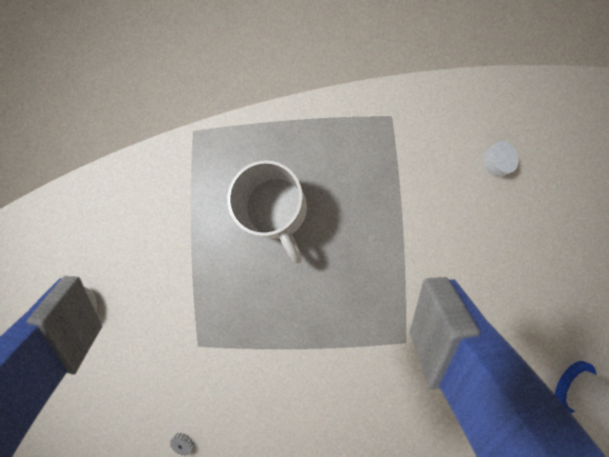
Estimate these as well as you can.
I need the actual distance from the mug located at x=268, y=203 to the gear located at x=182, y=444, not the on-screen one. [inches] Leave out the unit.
14.8
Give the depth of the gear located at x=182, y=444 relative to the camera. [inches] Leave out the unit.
14.4
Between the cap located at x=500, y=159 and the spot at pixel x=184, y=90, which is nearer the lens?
cap located at x=500, y=159
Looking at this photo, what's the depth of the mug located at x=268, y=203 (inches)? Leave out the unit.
15.5
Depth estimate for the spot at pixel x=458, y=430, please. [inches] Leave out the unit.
14.0
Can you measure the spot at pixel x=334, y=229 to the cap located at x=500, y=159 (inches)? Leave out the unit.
9.6
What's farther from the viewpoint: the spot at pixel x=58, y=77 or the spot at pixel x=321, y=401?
spot at pixel x=58, y=77
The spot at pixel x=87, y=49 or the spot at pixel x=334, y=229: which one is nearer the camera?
spot at pixel x=334, y=229
